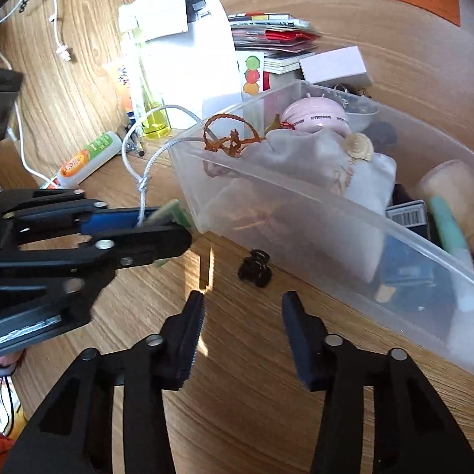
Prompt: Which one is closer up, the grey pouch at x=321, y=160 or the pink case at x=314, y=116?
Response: It looks like the grey pouch is nearer.

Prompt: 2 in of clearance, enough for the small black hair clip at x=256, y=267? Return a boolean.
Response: true

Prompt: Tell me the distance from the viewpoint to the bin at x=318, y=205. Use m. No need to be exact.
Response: Its depth is about 0.08 m.

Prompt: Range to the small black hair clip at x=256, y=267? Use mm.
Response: Somewhere near 134 mm.

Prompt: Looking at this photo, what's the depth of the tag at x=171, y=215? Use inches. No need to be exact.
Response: About 5 in.

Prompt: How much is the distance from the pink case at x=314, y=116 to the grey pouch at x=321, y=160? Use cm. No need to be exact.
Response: My estimate is 7 cm.

